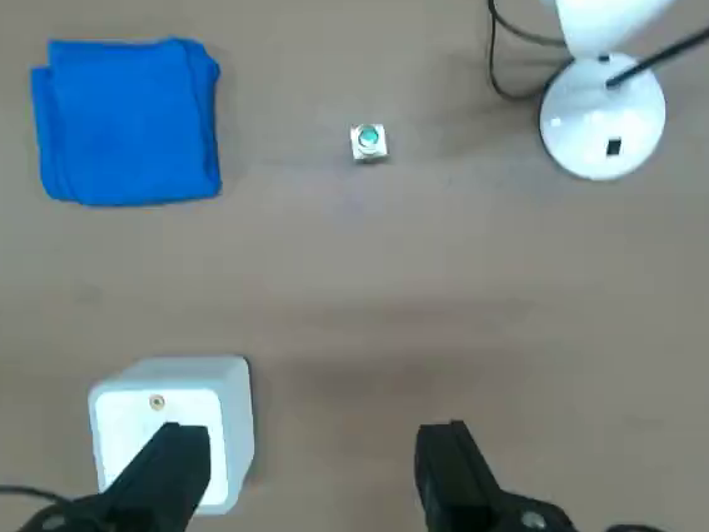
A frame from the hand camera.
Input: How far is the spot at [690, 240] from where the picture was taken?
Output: 58.2cm
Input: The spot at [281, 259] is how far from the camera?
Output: 59.5cm
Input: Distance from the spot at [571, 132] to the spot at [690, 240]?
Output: 19.8cm
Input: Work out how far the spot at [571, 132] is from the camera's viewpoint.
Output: 56.1cm
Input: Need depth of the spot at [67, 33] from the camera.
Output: 57.0cm
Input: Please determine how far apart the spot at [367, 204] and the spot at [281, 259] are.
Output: 12.5cm
